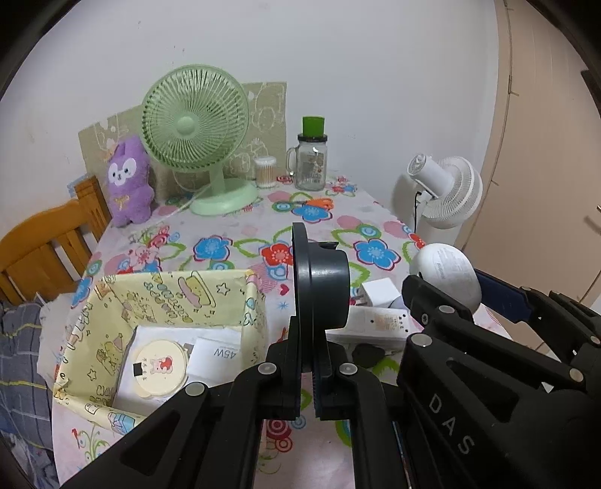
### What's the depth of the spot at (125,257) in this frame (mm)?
The spot at (125,257) sits about 368 millimeters away.

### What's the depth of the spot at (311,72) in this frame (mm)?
The spot at (311,72) sits about 468 millimeters away.

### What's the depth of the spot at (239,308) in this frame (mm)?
The spot at (239,308) sits about 232 millimeters away.

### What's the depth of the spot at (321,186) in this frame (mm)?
The spot at (321,186) sits about 555 millimeters away.

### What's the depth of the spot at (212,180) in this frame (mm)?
The spot at (212,180) sits about 480 millimeters away.

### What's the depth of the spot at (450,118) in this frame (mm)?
The spot at (450,118) sits about 668 millimeters away.

